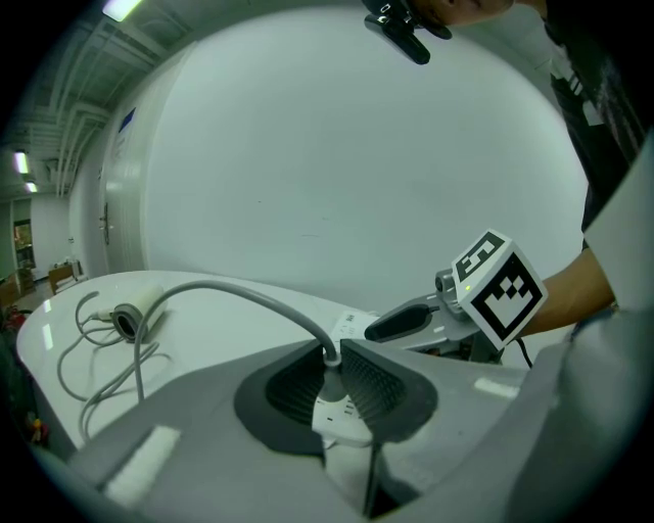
Report the depth value at pixel (236, 144). In centimeters, please. Leave out the unit.
37
Estimate the distance between the camera and pixel (380, 152). In centimeters, please. Leave out the unit.
36
What depth would a depth sensor at the camera report for pixel (269, 207) (centimeters)? Leave out the unit.
41
What's the depth of pixel (452, 199) in this frame (centimeters)? Leave out the unit.
37
Say which is nearer to the lens: pixel (404, 193) or pixel (257, 346).
pixel (257, 346)
Estimate how far from the lens pixel (408, 236) is. In centimeters, please. Leave out the unit.
41
I'm wondering how far pixel (452, 199) is from pixel (380, 152). In centimeters, please. Leave out the unit.
25
